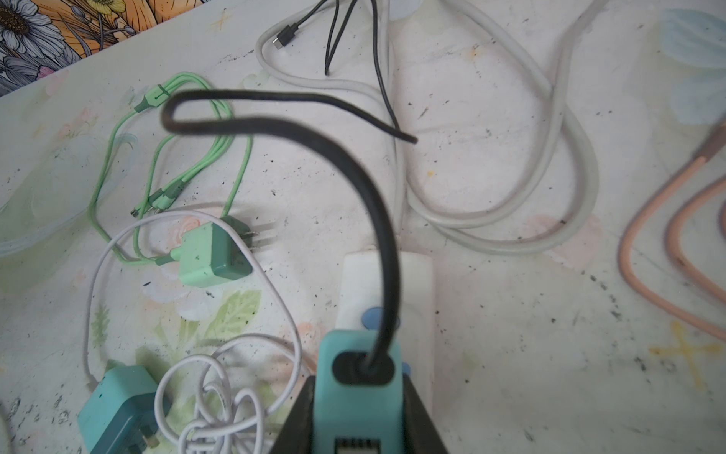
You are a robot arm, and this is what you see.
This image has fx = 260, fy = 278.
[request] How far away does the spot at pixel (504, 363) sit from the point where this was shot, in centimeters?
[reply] 13.6 centimeters
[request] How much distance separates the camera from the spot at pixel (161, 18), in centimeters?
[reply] 42.1 centimeters
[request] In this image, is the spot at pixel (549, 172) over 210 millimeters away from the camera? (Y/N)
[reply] N
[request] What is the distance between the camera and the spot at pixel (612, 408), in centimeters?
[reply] 11.9 centimeters
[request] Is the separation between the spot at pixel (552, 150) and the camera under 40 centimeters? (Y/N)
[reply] Y
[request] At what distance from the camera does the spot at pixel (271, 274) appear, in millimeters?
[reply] 192 millimeters
